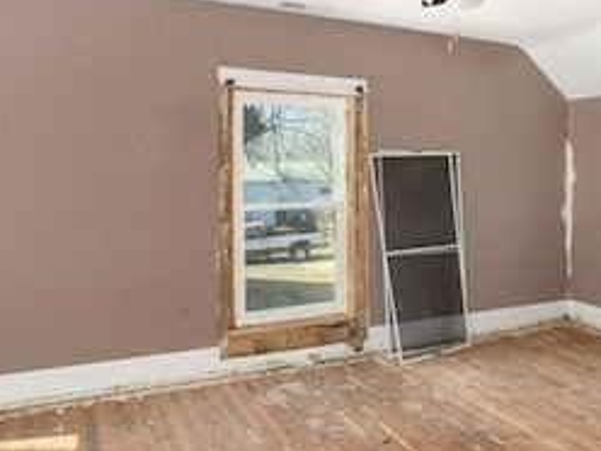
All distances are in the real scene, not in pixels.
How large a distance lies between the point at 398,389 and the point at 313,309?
990mm

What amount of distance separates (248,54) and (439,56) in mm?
1517

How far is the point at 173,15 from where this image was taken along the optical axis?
14.8 feet

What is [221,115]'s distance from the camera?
4622 mm

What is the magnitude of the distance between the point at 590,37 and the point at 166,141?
123 inches

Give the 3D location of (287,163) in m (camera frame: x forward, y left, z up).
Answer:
(4.89, 0.05, 0.45)

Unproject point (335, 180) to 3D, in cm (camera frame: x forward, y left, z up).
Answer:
(498, -30, 34)

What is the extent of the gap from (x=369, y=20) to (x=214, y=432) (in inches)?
116

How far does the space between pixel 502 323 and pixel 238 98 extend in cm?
282

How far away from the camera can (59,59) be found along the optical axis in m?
4.32

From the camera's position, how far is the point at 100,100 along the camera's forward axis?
441 centimetres

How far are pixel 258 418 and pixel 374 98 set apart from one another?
2.42m

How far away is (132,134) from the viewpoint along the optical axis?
4.47 metres

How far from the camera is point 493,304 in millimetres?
5389

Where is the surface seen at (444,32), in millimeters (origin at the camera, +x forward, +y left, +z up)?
(5068, -1159, 1531)

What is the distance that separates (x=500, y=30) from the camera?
190 inches

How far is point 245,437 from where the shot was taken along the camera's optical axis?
144 inches

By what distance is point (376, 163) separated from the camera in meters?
4.97
